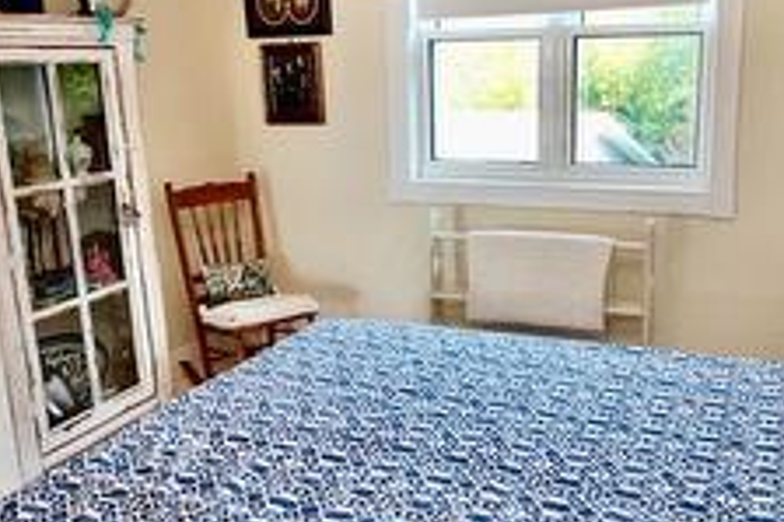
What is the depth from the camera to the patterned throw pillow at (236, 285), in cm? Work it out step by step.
Opposite edges: (199, 287), (271, 274)
Real size parallel to the image plane ≈ 31.2 cm
Size in pixels = √((271 - 199)² + (287 - 274)²) = 73 px
Focal length ≈ 820 px
Distance from the camera = focal length · real size / size in pixels = 820 · 31.2 / 73 = 350.5 cm
